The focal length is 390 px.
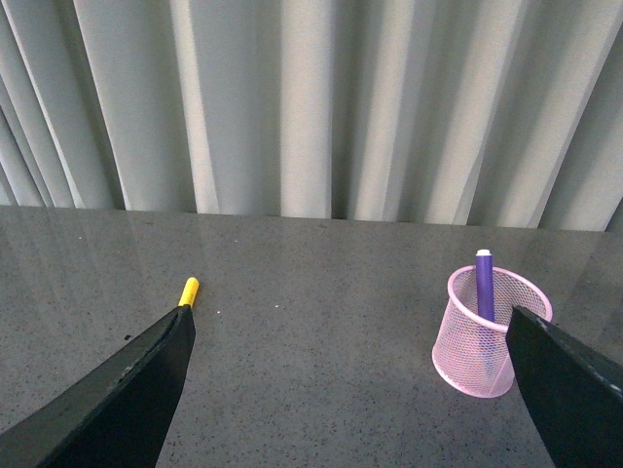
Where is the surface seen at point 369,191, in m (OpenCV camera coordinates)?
(0.096, -0.079, 0.643)

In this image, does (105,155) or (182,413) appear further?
(105,155)

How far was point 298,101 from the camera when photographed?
0.559 m

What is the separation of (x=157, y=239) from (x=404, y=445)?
445mm

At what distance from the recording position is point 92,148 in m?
0.630

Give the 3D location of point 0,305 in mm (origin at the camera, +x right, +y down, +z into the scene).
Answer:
(-369, 78, 457)

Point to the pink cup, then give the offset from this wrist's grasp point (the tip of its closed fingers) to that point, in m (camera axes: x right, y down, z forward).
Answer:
(463,358), offset (0.133, 0.089, 0.259)

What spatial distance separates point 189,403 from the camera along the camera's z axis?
354 mm

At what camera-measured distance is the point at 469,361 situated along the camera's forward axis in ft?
1.173

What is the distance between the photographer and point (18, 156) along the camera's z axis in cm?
62.1

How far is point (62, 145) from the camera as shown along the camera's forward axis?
587 millimetres

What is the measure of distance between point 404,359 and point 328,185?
1.050 feet

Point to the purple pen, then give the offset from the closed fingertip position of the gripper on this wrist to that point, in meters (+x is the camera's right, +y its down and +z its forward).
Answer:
(483, 288), offset (0.155, 0.025, 0.267)

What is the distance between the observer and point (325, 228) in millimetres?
639

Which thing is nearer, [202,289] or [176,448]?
[176,448]

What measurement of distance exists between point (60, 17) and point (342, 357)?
580 mm

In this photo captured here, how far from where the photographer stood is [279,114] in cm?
59.4

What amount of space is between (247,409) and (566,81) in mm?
591

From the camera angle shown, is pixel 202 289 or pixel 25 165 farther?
pixel 25 165
